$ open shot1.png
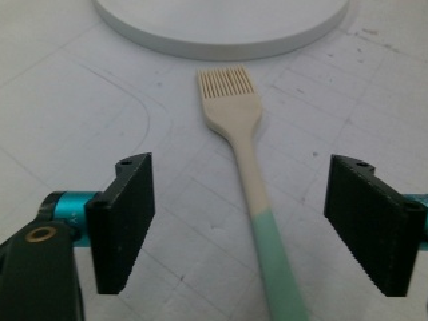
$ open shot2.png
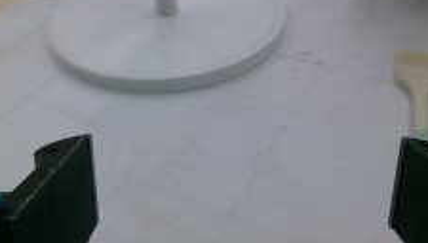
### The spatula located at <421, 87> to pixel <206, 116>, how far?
15.6 centimetres

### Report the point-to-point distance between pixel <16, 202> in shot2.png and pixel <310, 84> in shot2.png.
26.3 centimetres

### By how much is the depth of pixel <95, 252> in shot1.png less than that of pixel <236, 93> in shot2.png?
23.2 centimetres

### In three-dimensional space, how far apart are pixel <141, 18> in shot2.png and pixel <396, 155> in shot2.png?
23.7 centimetres

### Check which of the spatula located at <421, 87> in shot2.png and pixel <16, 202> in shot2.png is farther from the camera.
the spatula located at <421, 87> in shot2.png

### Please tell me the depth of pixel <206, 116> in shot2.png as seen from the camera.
28.4 centimetres

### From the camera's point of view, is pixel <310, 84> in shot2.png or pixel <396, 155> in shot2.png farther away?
pixel <310, 84> in shot2.png

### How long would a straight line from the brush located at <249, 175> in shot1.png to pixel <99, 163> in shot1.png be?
7.5 centimetres

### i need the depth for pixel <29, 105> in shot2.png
29.9 centimetres

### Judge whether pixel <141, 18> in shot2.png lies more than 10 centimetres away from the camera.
yes

